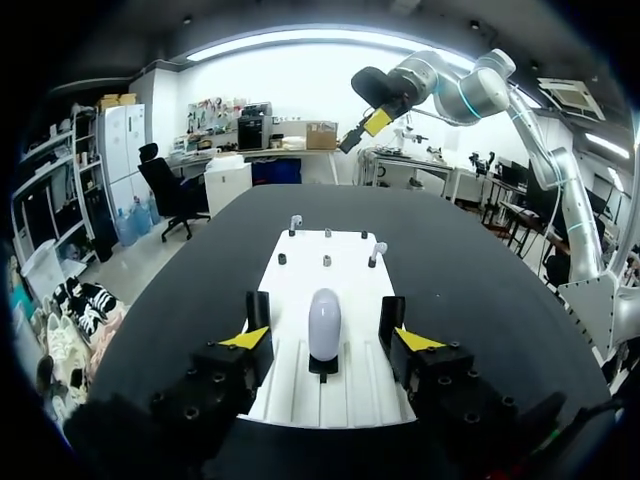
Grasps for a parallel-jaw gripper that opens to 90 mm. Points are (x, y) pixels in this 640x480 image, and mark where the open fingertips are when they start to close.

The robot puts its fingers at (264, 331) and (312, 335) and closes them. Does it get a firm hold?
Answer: No

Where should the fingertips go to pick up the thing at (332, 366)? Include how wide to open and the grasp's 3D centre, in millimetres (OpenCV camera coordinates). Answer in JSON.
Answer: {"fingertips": [[294, 337], [353, 338]], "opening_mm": 45, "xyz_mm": [-8, 66, 153]}

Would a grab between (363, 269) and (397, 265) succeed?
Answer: No

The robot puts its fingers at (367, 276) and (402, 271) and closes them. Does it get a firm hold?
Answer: No

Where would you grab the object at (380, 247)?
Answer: [[359, 263], [392, 259]]

